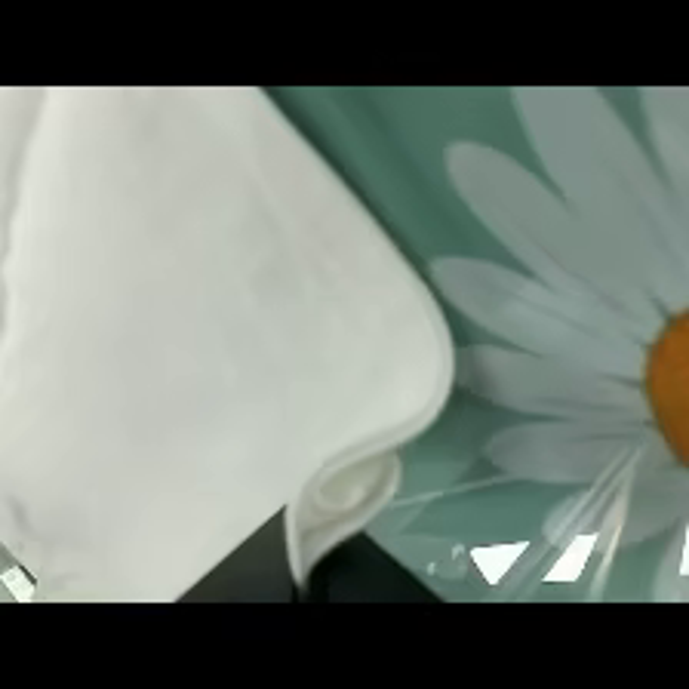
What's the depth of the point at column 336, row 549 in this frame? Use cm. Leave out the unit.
15.6

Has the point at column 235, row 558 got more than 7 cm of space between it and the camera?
Yes

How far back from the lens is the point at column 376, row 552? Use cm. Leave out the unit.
15.6

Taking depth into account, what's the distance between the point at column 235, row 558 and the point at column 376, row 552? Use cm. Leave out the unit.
3.2

